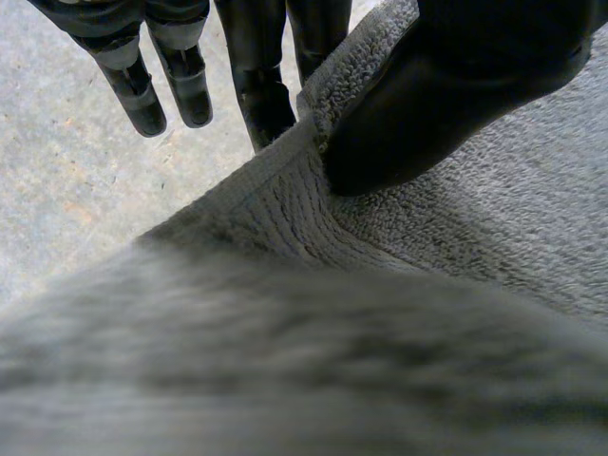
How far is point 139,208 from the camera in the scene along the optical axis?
54.5cm

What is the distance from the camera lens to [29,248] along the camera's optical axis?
0.484m

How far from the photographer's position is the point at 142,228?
0.549 metres

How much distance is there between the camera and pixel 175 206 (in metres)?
0.569

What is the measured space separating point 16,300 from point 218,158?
1.099 feet

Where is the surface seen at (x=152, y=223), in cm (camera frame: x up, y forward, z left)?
(1.1, 55.6, 22.8)

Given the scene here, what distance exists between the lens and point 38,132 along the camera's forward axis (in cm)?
47.7

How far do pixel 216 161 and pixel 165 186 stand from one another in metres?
0.088

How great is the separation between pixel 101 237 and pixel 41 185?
0.323 ft

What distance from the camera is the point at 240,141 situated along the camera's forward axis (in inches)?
24.10

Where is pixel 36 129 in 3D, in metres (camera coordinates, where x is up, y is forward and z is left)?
(0.131, 0.476, 0.346)

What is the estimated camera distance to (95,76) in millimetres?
502

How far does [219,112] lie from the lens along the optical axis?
590mm

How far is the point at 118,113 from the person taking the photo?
1.703 feet

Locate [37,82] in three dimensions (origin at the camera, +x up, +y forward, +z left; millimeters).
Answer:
(190, 472, 341)

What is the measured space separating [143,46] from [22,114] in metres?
0.183

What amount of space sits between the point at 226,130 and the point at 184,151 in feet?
0.250

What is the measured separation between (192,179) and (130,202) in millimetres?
96
